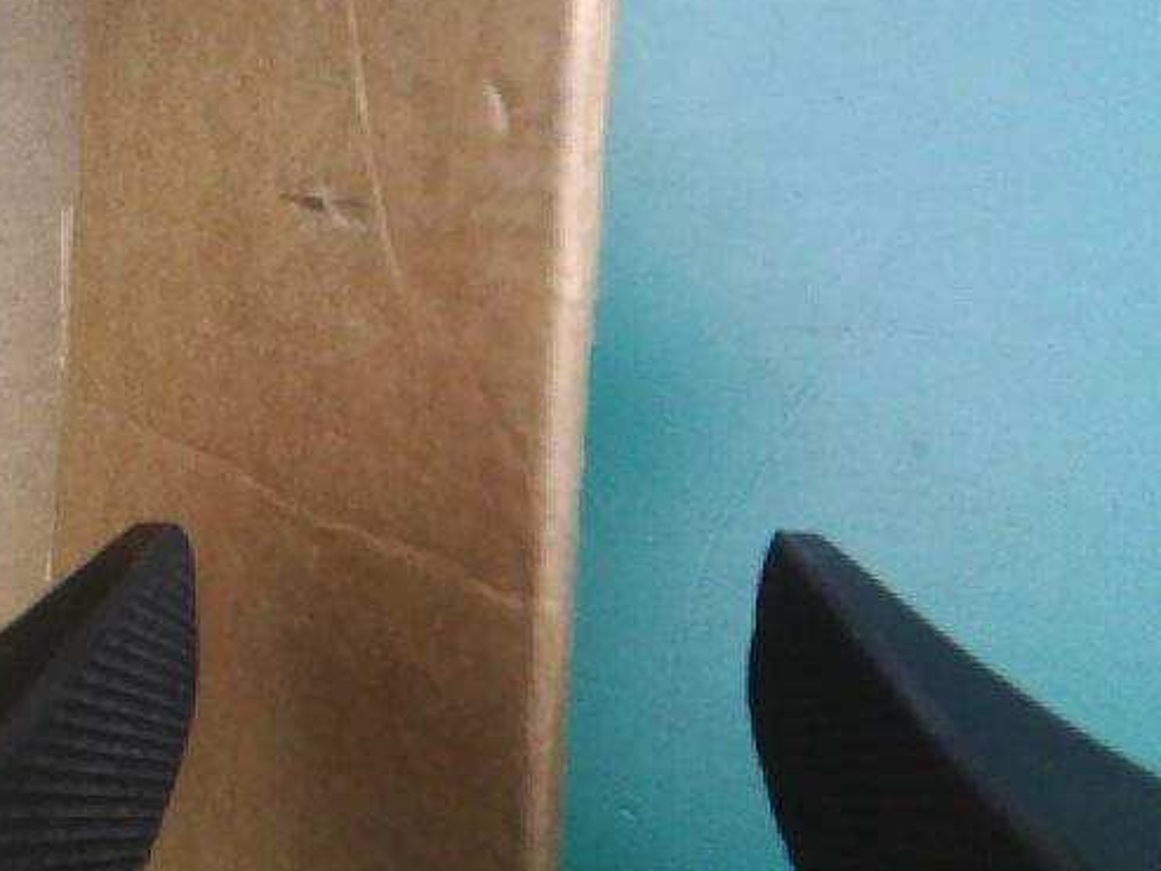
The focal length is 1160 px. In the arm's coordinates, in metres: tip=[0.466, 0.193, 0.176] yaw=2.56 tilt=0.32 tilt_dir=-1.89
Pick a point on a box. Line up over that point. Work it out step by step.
Box: at (271, 314)
Spot straight below the gripper: (473, 610)
Offset right in the picture ≈ -0.025 m
Offset up in the picture ≈ 0.030 m
Picture right, in the arm's axes = (cos(yaw), sin(yaw)) = (cos(2.56), sin(2.56)) = (-0.836, 0.549)
Picture up, in the arm's axes = (-sin(yaw), cos(yaw)) = (-0.549, -0.836)
Move = offset right * picture right + offset up * picture up = -0.025 * (-0.836, 0.549) + 0.030 * (-0.549, -0.836) = (0.004, -0.039) m
Goal = tip + move = (0.466, 0.193) + (0.004, -0.039) = (0.470, 0.154) m
Length of the move = sqrt(0.004^2 + (-0.039)^2) = 0.039 m
Already lined up (within 0.02 m)? 0.039 >= 0.02, so no
